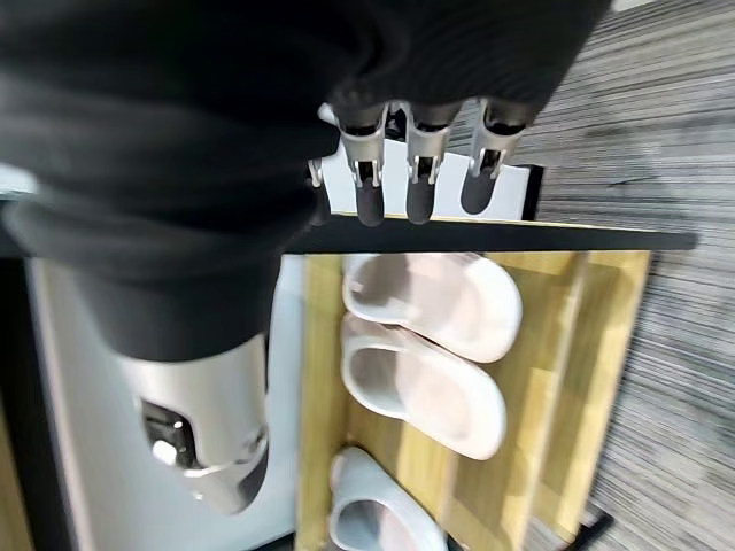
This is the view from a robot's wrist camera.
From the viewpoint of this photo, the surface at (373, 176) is 157 millimeters away.
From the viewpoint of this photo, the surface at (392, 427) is 416 millimeters away.
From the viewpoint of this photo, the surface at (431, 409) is 326 millimeters away.
